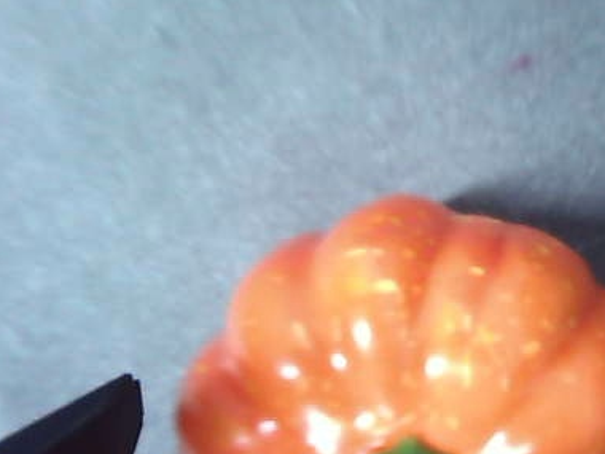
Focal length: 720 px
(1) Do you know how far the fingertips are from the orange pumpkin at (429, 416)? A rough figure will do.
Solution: 0.03 m
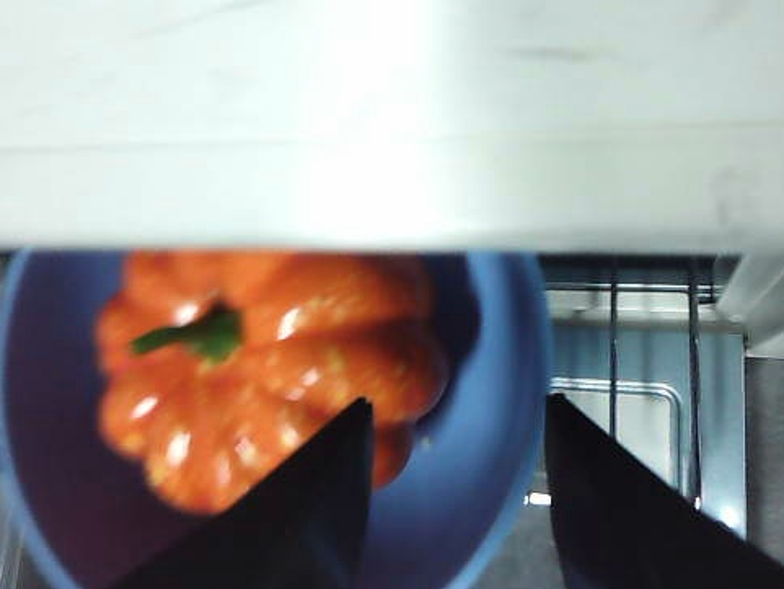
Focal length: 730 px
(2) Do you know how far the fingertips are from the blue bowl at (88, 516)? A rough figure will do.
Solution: 0.11 m
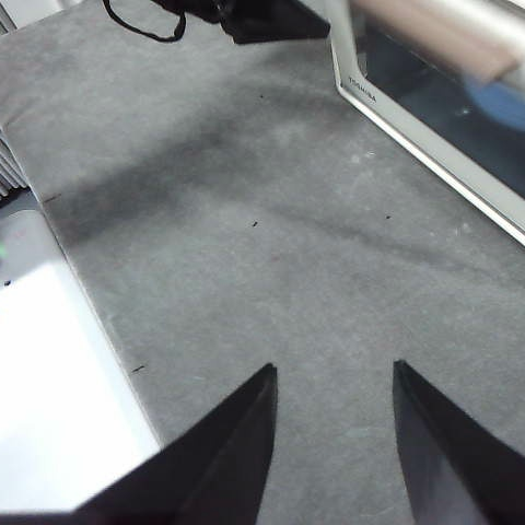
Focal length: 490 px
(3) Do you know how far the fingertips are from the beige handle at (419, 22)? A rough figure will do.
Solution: 0.28 m
